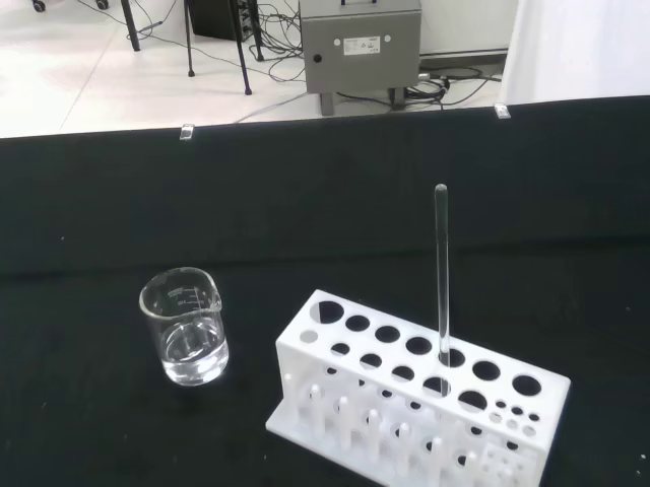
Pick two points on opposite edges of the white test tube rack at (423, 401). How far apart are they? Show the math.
True span ≈ 22.9 cm
Edge pixels: (278, 362), (548, 456)
Span in pixels = √((548 − 278)² + (456 − 362)²) = 286 px
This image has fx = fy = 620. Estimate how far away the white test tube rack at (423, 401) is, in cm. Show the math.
Depth = focal length × true span / span in pixels = 620 × 22.9 / 286 = 49.6 cm
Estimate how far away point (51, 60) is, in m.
3.098
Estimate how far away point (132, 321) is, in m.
0.676
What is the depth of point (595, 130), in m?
0.939
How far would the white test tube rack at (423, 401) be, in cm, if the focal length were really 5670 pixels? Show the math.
Depth = focal length × true span / span in pixels = 5670 × 22.9 / 286 = 454.0 cm
